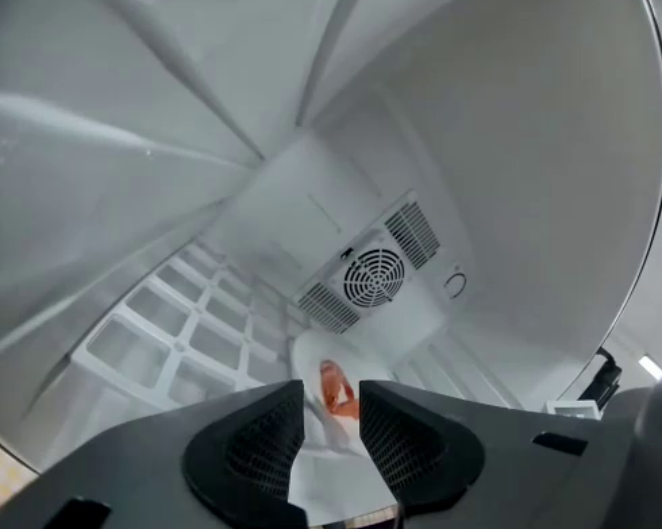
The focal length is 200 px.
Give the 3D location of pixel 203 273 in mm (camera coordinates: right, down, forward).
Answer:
(-92, 5, 133)

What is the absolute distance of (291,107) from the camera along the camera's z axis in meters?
0.082

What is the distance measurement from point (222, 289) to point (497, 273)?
321 mm

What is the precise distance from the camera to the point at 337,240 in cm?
22.4

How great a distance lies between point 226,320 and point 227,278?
0.154 ft

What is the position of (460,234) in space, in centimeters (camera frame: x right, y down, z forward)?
(17.6, -4.4, 25.4)

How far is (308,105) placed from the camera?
10.4 centimetres

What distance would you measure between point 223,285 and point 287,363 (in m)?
0.075

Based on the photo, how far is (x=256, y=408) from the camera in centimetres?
6.3

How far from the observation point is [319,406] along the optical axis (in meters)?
0.113

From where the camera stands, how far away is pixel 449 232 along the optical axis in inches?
9.93

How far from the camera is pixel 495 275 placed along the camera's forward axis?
244 millimetres

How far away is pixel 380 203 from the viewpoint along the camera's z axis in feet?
0.715

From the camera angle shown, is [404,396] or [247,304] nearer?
[404,396]

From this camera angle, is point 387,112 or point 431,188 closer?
point 387,112

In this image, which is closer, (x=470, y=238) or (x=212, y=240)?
(x=212, y=240)

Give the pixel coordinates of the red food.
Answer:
(338, 390)

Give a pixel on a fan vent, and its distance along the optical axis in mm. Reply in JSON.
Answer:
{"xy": [374, 273], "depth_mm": 238}

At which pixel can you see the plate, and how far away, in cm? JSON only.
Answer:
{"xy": [327, 470], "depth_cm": 23.3}

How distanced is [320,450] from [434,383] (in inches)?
9.78
